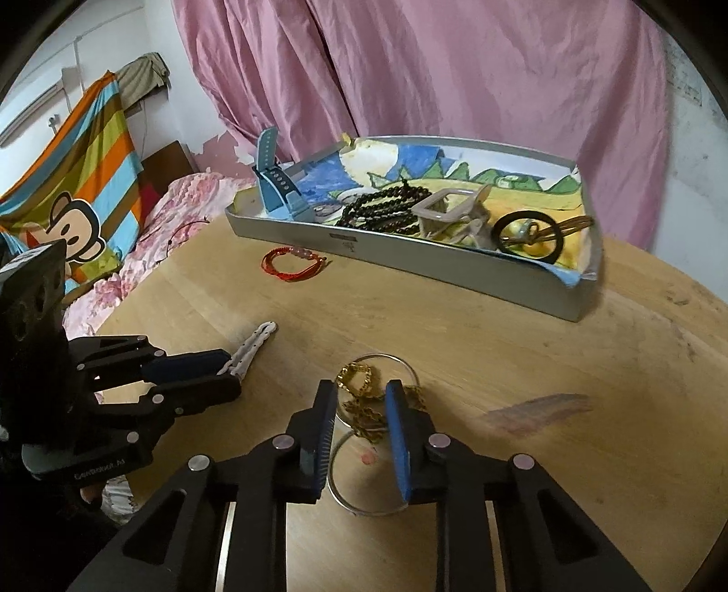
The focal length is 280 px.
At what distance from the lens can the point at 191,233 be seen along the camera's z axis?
1.159m

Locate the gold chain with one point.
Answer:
(357, 378)

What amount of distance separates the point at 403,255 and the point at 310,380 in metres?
0.097

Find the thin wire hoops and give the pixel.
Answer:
(369, 478)

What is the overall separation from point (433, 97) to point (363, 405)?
842mm

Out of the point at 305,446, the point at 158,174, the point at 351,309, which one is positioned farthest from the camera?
the point at 158,174

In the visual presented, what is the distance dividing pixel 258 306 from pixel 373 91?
77.0 centimetres

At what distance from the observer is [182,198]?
5.083 ft

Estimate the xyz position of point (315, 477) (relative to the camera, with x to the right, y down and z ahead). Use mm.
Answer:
(-12, 44, 68)

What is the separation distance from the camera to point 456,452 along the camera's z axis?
72 mm

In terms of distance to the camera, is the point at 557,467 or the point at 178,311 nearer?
the point at 557,467

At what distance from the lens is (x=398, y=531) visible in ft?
0.300

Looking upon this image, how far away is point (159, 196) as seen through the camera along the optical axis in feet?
5.293

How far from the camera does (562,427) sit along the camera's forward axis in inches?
3.96

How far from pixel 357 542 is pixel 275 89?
38.53 inches

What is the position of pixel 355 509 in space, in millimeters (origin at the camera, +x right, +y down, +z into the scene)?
(-2, 84, 101)

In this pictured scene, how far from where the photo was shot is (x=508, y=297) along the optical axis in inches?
6.02

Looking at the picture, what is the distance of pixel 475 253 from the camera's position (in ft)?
0.460

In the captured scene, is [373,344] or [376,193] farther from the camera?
[376,193]

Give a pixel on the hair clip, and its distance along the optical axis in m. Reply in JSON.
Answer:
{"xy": [255, 341], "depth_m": 0.175}
